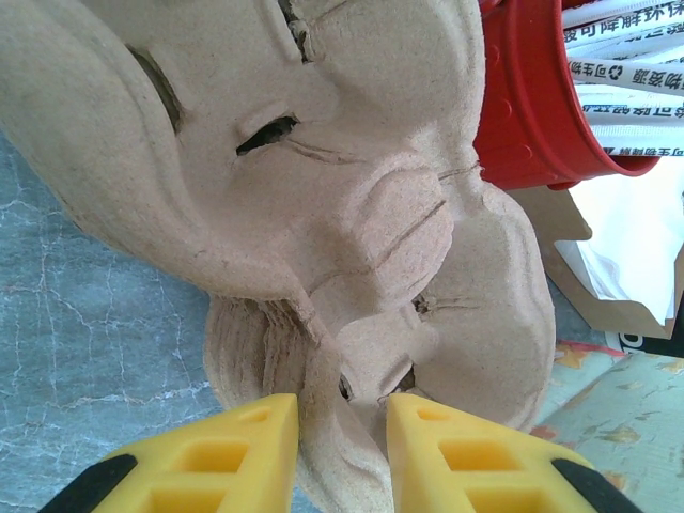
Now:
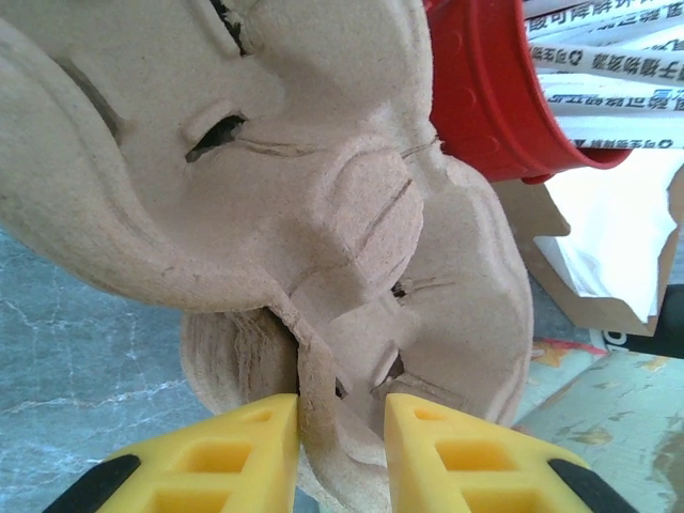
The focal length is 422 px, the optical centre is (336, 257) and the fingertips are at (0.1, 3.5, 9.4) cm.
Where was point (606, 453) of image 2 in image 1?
[635, 451]
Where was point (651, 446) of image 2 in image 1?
[680, 444]
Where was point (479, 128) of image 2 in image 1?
[513, 137]
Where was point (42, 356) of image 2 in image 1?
[96, 354]
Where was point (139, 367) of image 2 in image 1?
[184, 365]
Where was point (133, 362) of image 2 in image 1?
[178, 361]
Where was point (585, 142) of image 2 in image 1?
[613, 150]
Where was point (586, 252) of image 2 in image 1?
[605, 256]
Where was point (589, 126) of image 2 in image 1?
[618, 135]
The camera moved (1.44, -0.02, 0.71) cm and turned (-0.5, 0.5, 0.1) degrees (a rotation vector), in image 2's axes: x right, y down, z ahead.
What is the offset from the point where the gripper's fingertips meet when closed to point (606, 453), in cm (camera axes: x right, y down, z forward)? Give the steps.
In image 1: (635, 451)
Lens distortion: small
Corrected for the turn = (635, 451) rotated by (0.5, -0.5, -0.1) degrees = (629, 445)
Shift in x = 629 - 606 = 23 px
Pixels from centre = 629 - 336 = 293 px
Depth = (focal length * move right - pixels from centre * move ahead) / shift = (422 * 1.44 - 293 * 0.71) / 23 = (607.68 - 208.03) / 23 = 399.65 / 23 = 17.4 cm
Right of the camera ~ 11.3 cm
Down from the camera ~ 8.2 cm
From the fingertips = (right, down, depth) - fingertips = (11.3, 8.2, 17.4) - (0.1, 3.5, 9.4) = (11.2, 4.7, 8.0) cm
Would the fingertips close on that exact spot? no
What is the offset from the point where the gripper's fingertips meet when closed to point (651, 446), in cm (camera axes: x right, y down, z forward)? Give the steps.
In image 1: (680, 444)
Lens distortion: small
Corrected for the turn = (680, 444) rotated by (0.5, -0.5, -0.1) degrees = (673, 438)
Shift in x = 673 - 651 = 22 px
Pixels from centre = 673 - 336 = 337 px
Depth = (focal length * move right - pixels from centre * move ahead) / shift = (422 * 1.44 - 337 * 0.71) / 22 = (607.68 - 239.27) / 22 = 368.41 / 22 = 16.7 cm
Right of the camera ~ 12.6 cm
Down from the camera ~ 7.6 cm
From the fingertips = (right, down, depth) - fingertips = (12.6, 7.6, 16.7) - (0.1, 3.5, 9.4) = (12.5, 4.1, 7.3) cm
Would the fingertips close on that exact spot? no
